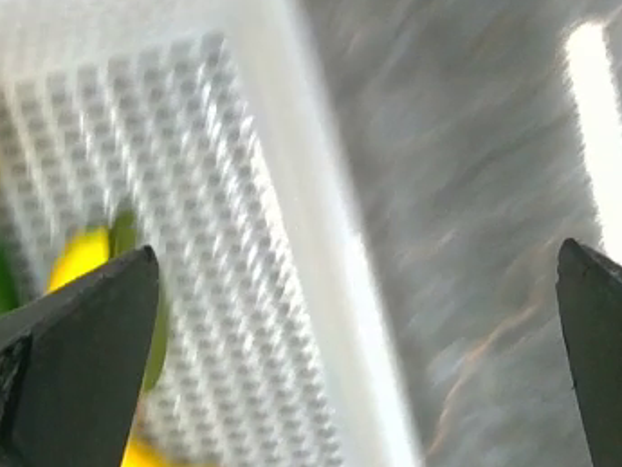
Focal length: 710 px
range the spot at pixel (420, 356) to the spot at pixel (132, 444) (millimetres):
153
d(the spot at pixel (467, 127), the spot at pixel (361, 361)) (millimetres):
133
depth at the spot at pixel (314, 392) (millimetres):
384
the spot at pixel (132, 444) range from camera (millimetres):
368
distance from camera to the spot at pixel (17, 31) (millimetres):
317
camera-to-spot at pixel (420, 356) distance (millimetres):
381
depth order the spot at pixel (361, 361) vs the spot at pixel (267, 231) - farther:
spot at pixel (267, 231)
